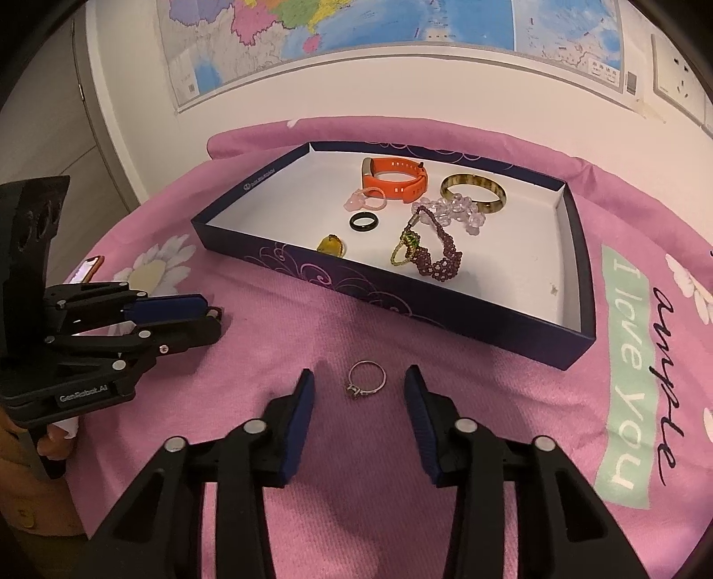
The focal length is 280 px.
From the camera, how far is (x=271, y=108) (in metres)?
0.378

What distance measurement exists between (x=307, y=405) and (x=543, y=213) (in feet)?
0.814

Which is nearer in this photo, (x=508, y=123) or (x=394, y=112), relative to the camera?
(x=508, y=123)

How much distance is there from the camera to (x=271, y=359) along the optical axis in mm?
142

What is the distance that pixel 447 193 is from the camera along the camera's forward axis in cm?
21.0

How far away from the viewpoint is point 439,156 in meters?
0.235

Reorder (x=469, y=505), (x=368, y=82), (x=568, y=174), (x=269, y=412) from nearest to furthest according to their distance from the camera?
(x=469, y=505)
(x=269, y=412)
(x=568, y=174)
(x=368, y=82)

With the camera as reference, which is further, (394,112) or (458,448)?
(394,112)

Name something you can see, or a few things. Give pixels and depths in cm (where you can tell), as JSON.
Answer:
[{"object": "pink flowered cloth", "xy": [401, 511], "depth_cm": 8.8}, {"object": "phone", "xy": [89, 269]}, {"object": "silver ring", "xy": [366, 380]}]

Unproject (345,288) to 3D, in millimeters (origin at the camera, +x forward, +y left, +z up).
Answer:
(158, 8, 12)

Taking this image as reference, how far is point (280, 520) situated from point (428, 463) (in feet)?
0.237

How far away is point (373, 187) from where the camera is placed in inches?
8.59

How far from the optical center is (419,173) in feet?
0.720

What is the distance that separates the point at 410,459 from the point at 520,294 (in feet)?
0.383

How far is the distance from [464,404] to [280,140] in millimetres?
471

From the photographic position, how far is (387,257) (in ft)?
0.591

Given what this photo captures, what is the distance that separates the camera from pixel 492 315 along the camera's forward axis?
114 millimetres

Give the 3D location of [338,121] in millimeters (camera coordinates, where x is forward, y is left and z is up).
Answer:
(332, 28, 275)
